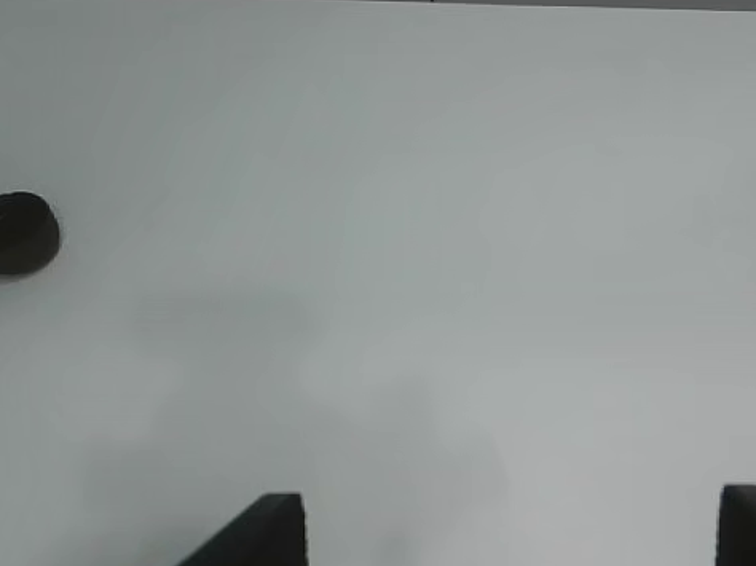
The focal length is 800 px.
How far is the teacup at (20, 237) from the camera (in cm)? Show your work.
True size ≈ 4.8 cm
Endpoints: (20, 192), (20, 276)
Size in the image = 276 - 192 = 84 px
Depth = focal length · true size / size in the image = 800 · 4.8 / 84 = 45.7 cm
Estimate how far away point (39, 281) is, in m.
0.43
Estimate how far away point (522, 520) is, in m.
0.36
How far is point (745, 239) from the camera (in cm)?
46.8
